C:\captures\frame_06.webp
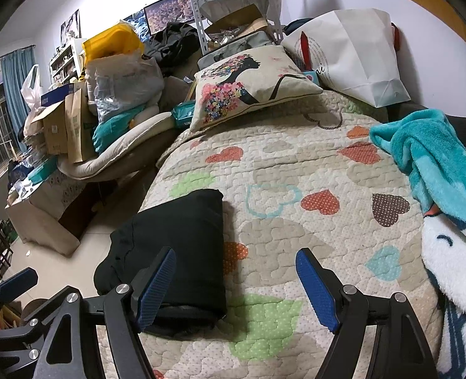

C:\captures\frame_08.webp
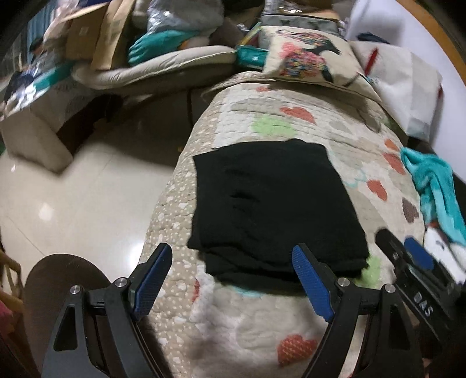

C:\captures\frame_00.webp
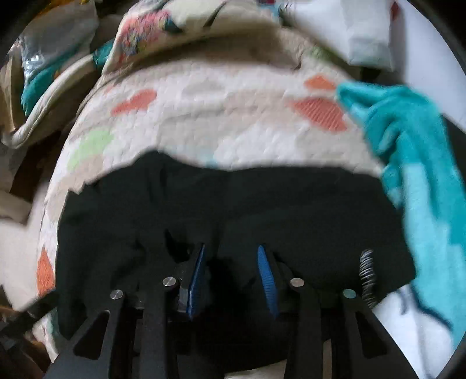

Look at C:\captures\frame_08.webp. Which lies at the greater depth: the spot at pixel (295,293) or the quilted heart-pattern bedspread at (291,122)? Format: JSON {"result": "quilted heart-pattern bedspread at (291,122)"}
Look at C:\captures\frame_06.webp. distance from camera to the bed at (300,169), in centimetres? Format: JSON {"result_cm": 36.6}
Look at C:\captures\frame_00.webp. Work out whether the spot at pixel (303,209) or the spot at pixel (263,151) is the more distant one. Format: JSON {"result": "spot at pixel (263,151)"}
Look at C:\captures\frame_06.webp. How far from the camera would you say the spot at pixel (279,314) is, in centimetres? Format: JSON {"result_cm": 17.1}
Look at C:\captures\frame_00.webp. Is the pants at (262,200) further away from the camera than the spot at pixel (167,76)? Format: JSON {"result": false}
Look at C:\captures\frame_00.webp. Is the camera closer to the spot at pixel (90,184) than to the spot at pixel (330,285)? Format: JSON {"result": false}
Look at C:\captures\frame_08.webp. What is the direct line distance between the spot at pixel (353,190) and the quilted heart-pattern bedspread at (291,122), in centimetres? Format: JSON {"result_cm": 19.9}
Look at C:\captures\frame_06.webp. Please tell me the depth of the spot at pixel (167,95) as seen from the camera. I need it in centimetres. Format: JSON {"result_cm": 82.7}
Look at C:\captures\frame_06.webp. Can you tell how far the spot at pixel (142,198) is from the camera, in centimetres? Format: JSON {"result_cm": 109.1}
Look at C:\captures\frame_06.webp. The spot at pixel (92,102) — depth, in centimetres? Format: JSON {"result_cm": 68.0}
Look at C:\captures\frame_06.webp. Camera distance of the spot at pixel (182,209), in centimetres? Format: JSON {"result_cm": 26.5}
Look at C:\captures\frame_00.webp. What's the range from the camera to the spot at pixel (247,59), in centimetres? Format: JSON {"result_cm": 28.8}
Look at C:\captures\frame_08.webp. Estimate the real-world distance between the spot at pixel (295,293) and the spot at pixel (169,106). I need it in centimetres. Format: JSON {"result_cm": 118.8}
